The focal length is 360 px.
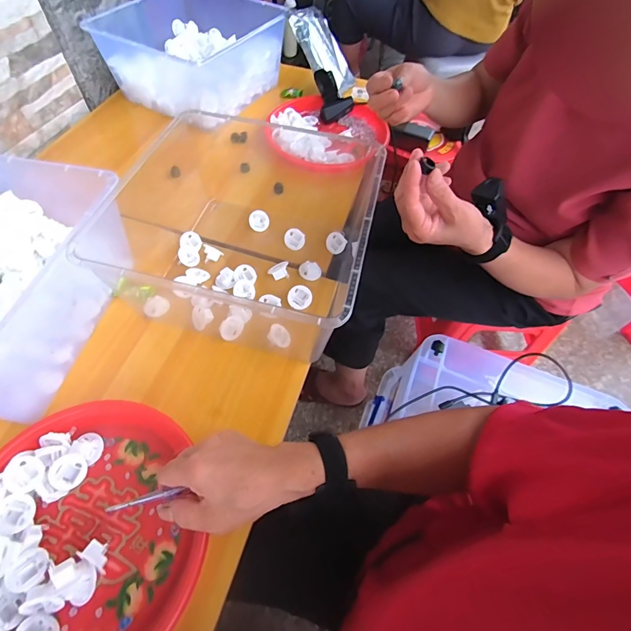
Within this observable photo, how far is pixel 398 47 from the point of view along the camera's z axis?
1274 mm

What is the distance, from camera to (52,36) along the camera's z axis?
0.605 m

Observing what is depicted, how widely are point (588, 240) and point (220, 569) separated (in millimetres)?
563

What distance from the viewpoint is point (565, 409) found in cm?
28.0

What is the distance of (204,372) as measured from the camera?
1.489ft

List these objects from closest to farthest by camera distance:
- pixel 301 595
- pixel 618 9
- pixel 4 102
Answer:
pixel 618 9
pixel 301 595
pixel 4 102

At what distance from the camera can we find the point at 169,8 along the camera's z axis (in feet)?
2.466

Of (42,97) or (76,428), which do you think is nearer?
(76,428)

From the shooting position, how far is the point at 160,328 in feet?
1.564

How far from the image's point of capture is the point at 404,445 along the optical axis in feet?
1.110

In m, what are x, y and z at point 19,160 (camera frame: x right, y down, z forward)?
(-0.375, -0.195, 0.432)

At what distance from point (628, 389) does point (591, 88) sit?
967 mm

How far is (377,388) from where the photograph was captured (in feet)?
3.245

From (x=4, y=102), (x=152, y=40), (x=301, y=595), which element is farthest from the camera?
(x=152, y=40)

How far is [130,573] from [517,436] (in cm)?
36.3

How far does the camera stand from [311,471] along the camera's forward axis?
31.0 centimetres

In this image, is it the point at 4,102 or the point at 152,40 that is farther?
the point at 152,40

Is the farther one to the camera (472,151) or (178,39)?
(178,39)

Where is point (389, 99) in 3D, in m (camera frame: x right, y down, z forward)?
(0.088, -0.262, 0.430)

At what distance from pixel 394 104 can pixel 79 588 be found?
0.600m

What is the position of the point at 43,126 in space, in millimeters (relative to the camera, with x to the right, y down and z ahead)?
(-516, -359, 647)

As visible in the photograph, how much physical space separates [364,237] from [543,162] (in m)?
0.275

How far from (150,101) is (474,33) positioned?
1.114 m
